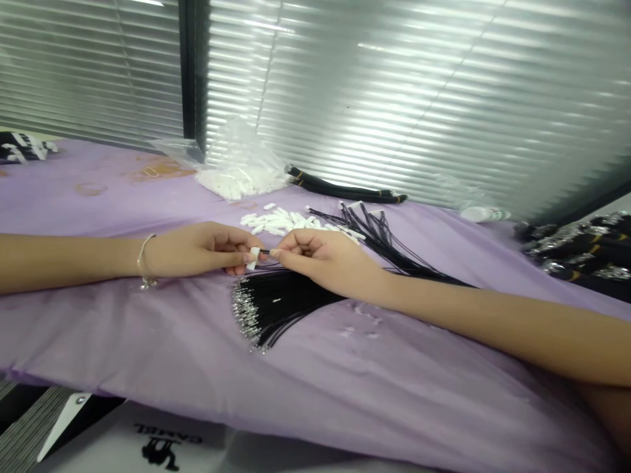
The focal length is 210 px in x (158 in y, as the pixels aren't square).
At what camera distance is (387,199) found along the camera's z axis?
61.1 centimetres

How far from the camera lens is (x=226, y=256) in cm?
17.3

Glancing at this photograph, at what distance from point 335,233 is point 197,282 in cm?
14.6

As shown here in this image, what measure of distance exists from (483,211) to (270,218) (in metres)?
0.553

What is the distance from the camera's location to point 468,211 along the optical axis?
634 mm

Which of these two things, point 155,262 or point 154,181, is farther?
point 154,181

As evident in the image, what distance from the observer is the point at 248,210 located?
13.45 inches

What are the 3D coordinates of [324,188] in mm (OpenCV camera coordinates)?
(19, -162, 543)

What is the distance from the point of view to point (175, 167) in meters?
0.444

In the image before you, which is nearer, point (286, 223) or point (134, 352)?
point (134, 352)

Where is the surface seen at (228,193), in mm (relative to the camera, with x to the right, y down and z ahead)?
(-166, -111, 372)

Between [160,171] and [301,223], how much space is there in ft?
1.188

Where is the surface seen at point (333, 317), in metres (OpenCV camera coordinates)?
(0.015, 0.100, 0.204)

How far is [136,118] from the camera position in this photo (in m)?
0.471

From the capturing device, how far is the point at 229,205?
1.121ft

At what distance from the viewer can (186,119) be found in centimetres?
45.7

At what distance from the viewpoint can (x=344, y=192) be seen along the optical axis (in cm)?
56.8

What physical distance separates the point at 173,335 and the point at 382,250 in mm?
299

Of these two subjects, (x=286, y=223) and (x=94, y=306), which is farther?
(x=286, y=223)

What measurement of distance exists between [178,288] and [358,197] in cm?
51.1

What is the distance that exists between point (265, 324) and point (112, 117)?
82.4 centimetres
